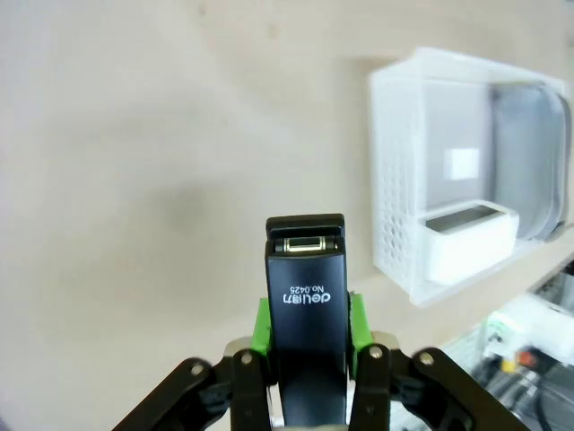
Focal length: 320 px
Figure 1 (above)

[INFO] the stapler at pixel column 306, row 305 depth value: 11.2 centimetres
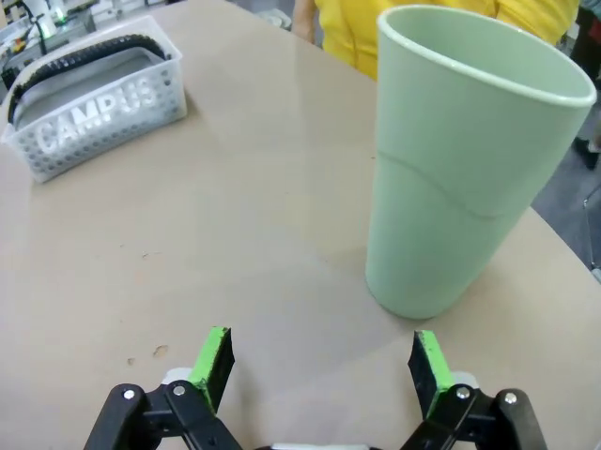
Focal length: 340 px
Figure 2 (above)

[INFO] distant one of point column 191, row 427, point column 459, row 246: Point column 459, row 246
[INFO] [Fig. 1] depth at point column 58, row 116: 18.5 centimetres
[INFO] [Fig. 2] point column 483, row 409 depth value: 8.3 centimetres
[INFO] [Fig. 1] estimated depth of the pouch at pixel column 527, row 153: 30.6 centimetres
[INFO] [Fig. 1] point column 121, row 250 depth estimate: 23.4 centimetres
